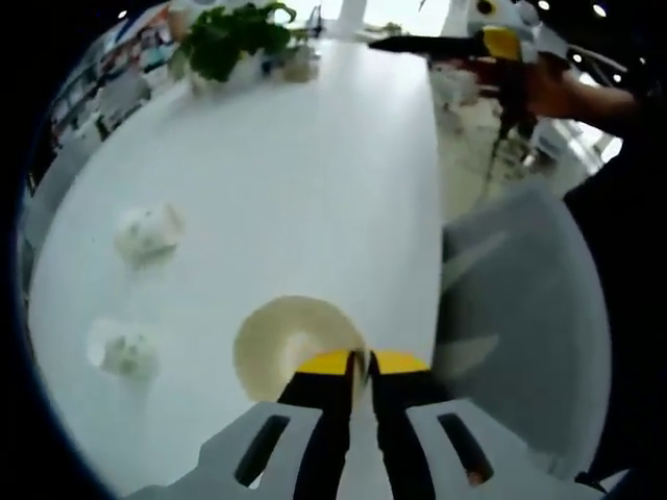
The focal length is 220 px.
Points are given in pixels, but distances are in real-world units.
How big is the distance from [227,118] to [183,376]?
0.495 metres

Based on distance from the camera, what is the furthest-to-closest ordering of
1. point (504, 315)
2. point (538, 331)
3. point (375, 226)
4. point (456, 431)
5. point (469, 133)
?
point (469, 133) > point (375, 226) > point (504, 315) > point (538, 331) > point (456, 431)

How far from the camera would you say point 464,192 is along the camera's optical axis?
1.553 meters

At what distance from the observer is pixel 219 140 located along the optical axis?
1.059 feet

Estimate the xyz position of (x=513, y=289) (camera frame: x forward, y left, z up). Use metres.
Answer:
(0.194, -0.168, -0.036)

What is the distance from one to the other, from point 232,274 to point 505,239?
0.315 metres

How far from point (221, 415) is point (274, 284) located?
15.6cm

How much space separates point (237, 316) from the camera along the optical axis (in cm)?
19.9

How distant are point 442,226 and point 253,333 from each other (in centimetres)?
27.4

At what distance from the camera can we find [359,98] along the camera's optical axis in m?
0.464

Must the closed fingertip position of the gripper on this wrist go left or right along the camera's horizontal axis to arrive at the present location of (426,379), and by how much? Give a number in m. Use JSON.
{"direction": "right", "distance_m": 0.031}

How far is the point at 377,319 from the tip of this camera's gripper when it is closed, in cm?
10.2

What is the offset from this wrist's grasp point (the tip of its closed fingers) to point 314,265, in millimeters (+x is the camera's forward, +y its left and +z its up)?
(115, 44, 41)

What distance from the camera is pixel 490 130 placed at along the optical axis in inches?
93.73

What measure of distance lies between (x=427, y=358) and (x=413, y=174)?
0.275 meters

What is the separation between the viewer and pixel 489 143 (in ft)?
7.011

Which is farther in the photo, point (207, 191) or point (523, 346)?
point (207, 191)

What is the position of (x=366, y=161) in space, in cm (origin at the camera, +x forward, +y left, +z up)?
(33.4, -1.5, 15.1)

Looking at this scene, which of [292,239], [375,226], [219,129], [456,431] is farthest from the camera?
[219,129]

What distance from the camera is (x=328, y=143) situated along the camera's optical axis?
346 mm

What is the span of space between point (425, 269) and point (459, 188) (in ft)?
5.216

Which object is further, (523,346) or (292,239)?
(292,239)

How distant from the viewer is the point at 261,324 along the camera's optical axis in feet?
0.350

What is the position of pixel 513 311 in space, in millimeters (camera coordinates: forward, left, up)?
(185, -164, -59)

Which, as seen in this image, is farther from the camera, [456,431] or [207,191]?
[207,191]

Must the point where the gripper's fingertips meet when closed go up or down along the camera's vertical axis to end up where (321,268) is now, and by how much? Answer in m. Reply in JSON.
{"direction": "up", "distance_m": 0.037}

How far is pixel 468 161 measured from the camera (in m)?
1.782
